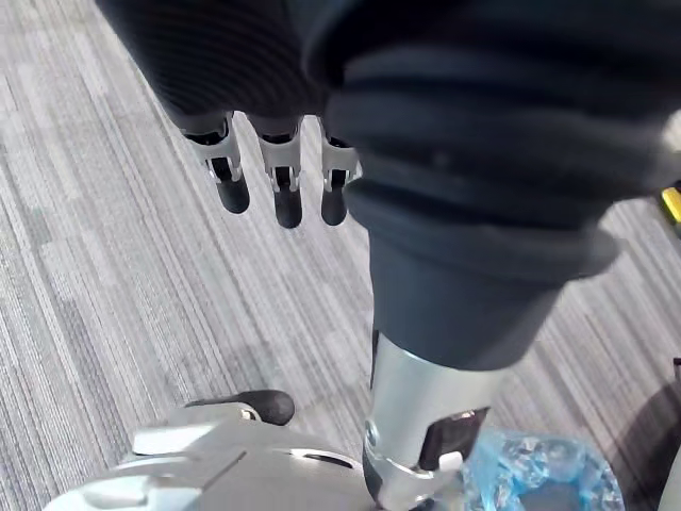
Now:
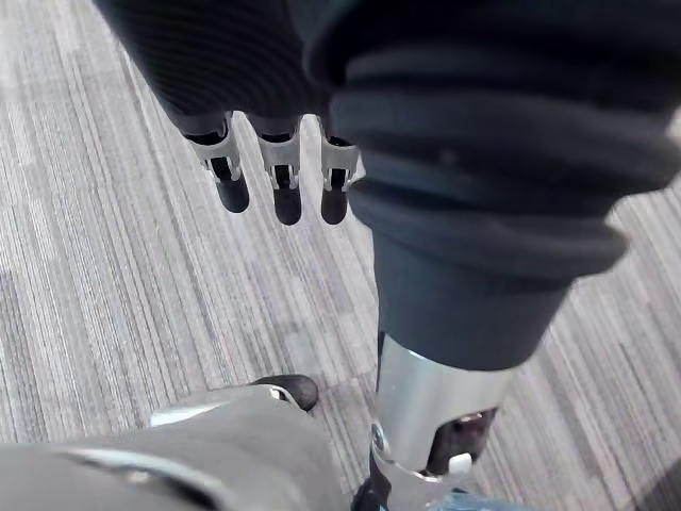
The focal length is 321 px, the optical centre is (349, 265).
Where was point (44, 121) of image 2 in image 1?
[84, 159]
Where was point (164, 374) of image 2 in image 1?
[228, 379]
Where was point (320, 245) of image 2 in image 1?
[344, 253]
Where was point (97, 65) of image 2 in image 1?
[128, 106]
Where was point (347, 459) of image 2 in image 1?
hidden
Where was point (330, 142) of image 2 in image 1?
on the gripper
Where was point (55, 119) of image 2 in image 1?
[96, 157]
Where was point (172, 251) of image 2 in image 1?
[220, 269]
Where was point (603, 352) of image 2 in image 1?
[575, 323]
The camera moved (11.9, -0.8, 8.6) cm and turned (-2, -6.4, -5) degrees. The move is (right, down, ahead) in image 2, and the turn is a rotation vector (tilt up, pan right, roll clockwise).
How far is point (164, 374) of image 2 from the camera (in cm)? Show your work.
In image 1: (228, 379)
Lens distortion: small
Corrected for the turn = (228, 379) rotated by (2, 6.4, 5) degrees = (260, 354)
Shift in x = 260 - 164 = 96 px
Pixels from centre = 260 - 349 = -89 px
Depth = (focal length * move right - pixels from centre * move ahead) / shift = (321 * 11.9 - (-89) * 8.6) / 96 = (3819.9 - (-765.4)) / 96 = 4585.3 / 96 = 47.8 cm
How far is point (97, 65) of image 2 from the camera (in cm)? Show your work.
In image 1: (128, 106)
Lens distortion: small
Corrected for the turn = (128, 106) rotated by (2, 6.4, 5) degrees = (188, 86)
Shift in x = 188 - 97 = 91 px
Pixels from centre = 188 - 349 = -161 px
Depth = (focal length * move right - pixels from centre * move ahead) / shift = (321 * 11.9 - (-161) * 8.6) / 91 = (3819.9 - (-1384.6)) / 91 = 5204.5 / 91 = 57.2 cm
